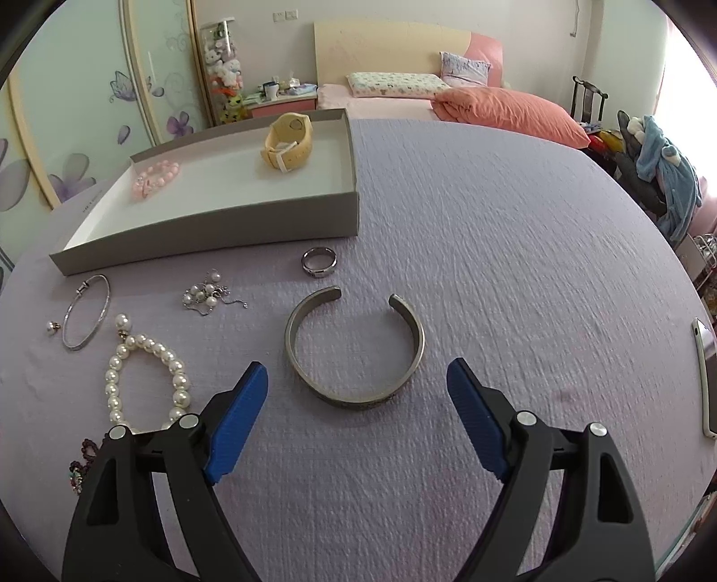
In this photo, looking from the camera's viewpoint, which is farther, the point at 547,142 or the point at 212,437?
the point at 547,142

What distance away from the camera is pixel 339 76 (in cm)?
157.1

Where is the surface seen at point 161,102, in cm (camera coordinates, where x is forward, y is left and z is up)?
(98.5, 111.6, 106.9)

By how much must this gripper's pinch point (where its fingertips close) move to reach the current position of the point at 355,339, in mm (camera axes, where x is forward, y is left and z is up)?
(9, 2, 12)

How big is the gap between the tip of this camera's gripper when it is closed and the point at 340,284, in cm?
5.1

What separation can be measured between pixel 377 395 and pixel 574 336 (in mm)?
130

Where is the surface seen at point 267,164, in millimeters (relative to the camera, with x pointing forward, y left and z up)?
(249, 91, 128)

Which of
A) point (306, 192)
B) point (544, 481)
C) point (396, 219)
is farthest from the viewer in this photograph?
point (306, 192)

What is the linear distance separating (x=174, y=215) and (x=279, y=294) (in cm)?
15.5

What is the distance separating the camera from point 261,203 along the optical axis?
151mm

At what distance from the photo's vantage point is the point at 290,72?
1518mm

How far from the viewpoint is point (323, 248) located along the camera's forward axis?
171mm

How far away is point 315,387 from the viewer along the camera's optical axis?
11.7 cm

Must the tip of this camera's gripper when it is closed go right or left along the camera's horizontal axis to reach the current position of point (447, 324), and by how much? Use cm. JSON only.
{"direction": "right", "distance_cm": 4.7}

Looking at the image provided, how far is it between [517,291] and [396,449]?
0.119 metres

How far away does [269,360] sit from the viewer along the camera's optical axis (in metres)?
0.131

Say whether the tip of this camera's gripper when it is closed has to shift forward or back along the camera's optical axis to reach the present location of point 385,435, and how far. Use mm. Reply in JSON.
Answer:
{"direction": "back", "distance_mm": 21}

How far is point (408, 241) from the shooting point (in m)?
0.180

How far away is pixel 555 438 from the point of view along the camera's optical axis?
61mm

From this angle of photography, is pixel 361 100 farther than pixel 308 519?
Yes

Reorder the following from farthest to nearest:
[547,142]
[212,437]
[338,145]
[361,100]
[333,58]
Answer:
1. [333,58]
2. [361,100]
3. [547,142]
4. [338,145]
5. [212,437]

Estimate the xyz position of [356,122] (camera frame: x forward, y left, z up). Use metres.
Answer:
(0.331, 0.002, 0.232)

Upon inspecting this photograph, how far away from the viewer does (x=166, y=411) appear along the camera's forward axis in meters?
0.109

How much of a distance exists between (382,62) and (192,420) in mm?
2240

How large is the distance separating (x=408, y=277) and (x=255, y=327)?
92mm

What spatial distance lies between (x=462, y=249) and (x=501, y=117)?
1080 mm

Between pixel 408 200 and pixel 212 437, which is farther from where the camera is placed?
pixel 408 200
